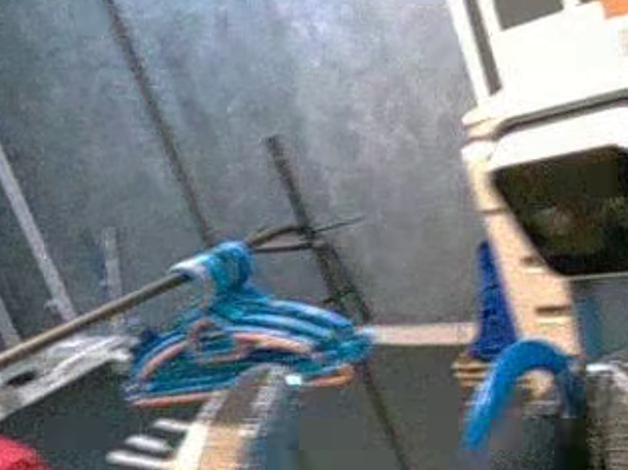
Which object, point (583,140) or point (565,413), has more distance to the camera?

point (583,140)

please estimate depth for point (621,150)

around 15.9 centimeters

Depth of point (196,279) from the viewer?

around 89.1 centimeters

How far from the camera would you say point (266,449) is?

around 8.3 centimeters

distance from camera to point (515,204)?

around 18.4 centimeters

